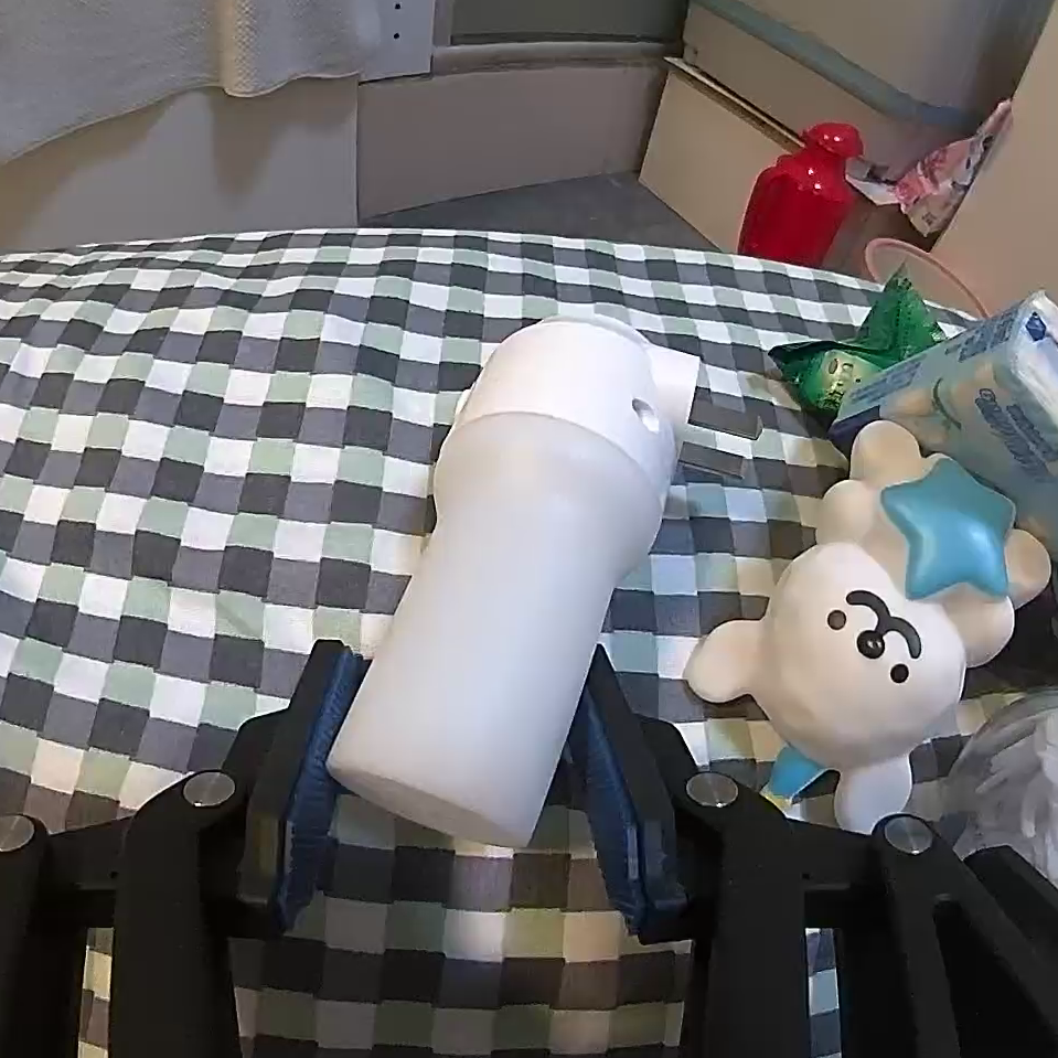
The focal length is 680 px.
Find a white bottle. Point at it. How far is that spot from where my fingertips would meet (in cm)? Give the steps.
Where the fingertips would meet: at (455, 669), depth: about 13.1 cm
White bottle: at (522, 575), depth: about 9.9 cm
Forward = object depth - fingertip depth = 9.9 - 13.1 = -3.2 cm
Right of the fingertips: about 1.0 cm
Down from the fingertips: about -2.3 cm
Total distance = sqrt(forward^2 + right^2 + down^2) = sqrt((-3.2)^2 + 1.0^2 + (-2.3)^2) = 4.1 cm
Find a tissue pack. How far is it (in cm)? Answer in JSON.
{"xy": [1024, 409], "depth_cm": 7.8}
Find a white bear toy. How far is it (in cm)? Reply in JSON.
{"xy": [869, 652], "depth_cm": 9.9}
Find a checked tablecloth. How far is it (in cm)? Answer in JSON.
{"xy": [64, 509], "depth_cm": 13.3}
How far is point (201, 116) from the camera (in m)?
0.745
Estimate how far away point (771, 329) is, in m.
0.187
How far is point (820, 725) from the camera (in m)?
0.103
